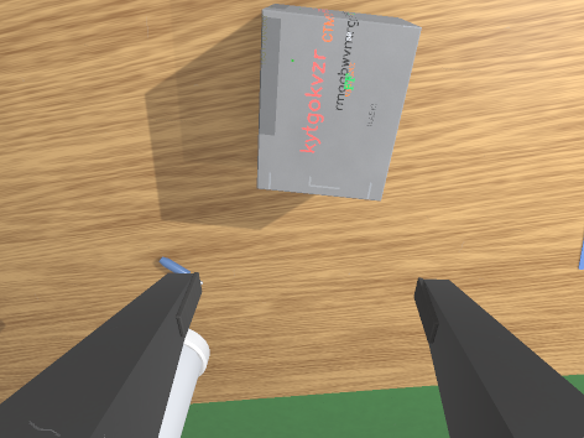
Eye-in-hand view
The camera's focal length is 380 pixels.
Input: How far from the plug at 173,266 is the box at 330,99? No need to be exact. Say it as you would aloud.
Output: two hundred fifty-four millimetres
Input: Distance of the plug at 173,266 from camera < 700 millimetres? True or false?
Output: true
Input: What is the depth value of the box at 330,99? No need to be exact. Say it as you would aloud.
Output: two hundred forty-one millimetres
Input: Need the farther of pixel 459,272 and pixel 240,373 from the camera.
Output: pixel 240,373
